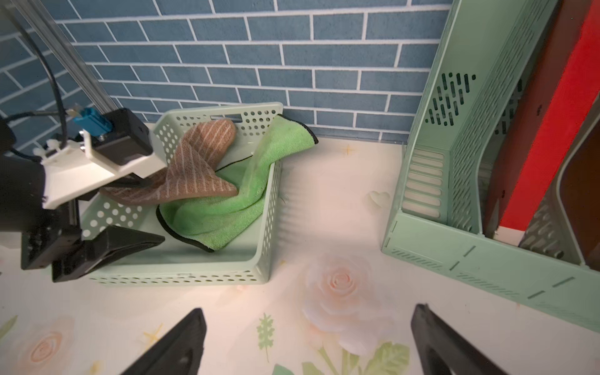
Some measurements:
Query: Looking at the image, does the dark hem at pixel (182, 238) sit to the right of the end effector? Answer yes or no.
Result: No.
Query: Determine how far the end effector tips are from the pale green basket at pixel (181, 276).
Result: Roughly 226 millimeters.
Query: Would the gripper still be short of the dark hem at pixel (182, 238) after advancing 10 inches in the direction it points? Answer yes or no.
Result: No.
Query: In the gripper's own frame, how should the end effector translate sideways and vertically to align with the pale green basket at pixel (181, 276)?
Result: 150 millimeters left, 114 millimeters down.
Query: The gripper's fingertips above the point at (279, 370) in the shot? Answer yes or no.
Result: Yes.
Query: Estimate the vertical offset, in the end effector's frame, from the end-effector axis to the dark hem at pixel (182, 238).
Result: 117 millimeters down.
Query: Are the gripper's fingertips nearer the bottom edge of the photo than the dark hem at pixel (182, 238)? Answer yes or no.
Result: Yes.
